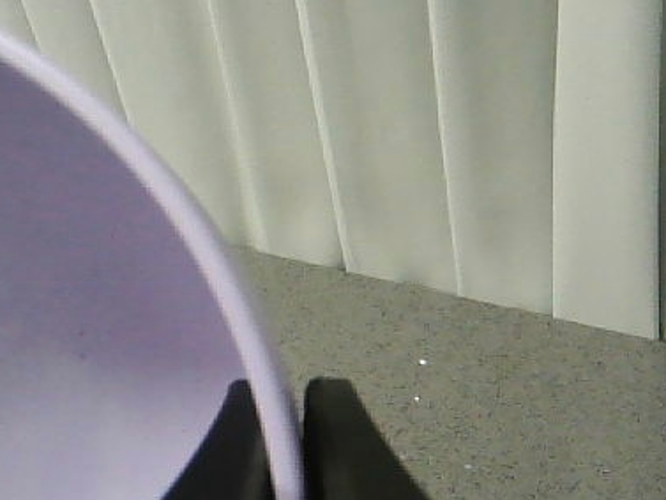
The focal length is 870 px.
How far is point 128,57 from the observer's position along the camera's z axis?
95.8 cm

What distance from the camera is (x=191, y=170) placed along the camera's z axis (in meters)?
1.013

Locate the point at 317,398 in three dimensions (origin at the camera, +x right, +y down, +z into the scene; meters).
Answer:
(-0.002, 0.019, 0.111)

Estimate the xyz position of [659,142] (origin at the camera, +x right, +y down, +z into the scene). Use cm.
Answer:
(26.0, -8.6, 71.4)

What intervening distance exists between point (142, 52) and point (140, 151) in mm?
881

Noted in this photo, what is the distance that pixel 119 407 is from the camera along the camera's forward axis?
0.155 metres

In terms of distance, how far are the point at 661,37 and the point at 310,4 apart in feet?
0.971

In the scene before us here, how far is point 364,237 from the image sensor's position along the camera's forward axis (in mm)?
923

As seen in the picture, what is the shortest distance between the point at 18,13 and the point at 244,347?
993 millimetres

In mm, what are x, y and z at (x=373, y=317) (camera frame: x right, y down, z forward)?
(40, 67, 880)

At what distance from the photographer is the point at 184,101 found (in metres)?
0.968

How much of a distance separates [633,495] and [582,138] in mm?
275

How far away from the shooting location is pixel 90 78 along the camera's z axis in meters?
0.981

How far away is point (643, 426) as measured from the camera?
27.90 inches

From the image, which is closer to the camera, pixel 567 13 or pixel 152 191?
pixel 152 191

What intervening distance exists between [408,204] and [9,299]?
73.3 centimetres

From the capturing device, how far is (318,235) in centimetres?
95.8

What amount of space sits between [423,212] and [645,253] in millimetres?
212

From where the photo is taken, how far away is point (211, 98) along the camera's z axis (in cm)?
94.4

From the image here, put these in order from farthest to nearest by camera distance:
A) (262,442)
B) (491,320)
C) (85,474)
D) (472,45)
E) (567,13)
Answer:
(491,320)
(472,45)
(567,13)
(85,474)
(262,442)

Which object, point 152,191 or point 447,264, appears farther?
point 447,264

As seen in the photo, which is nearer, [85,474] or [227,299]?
[227,299]

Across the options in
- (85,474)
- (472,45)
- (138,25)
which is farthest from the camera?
(138,25)
